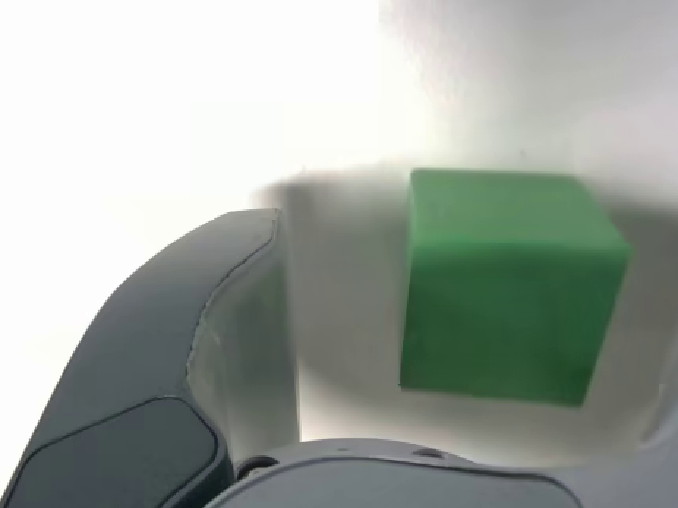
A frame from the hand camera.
Prompt: Please work out how wide the green cube at (516, 258) is. (Unit: cm) Leave out the unit.
Response: 3.9

Prompt: What depth would a depth sensor at the camera report for the green cube at (516, 258)? (Unit: cm) Leave out the unit.
Response: 10.9

